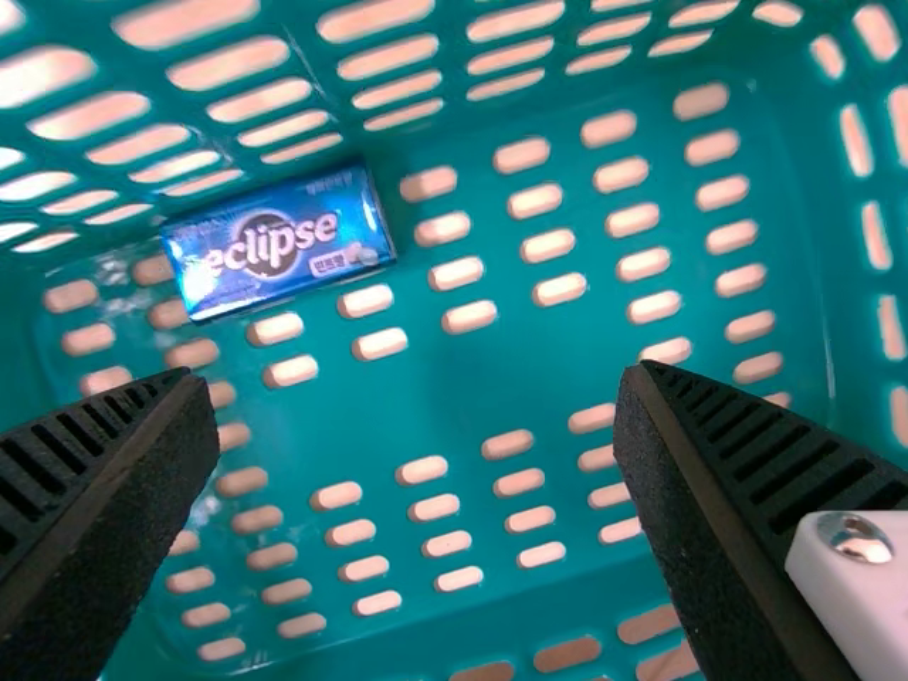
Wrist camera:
[request] If this photo were rotated 90 degrees counterclockwise, would the small blue rectangular box at (x=281, y=240) end up nearer the bottom or top?
[reply] Bottom
[request] To drag the small blue rectangular box at (x=281, y=240) toward the middle of the image, which side of it do you hold, left or right?
[reply] Right
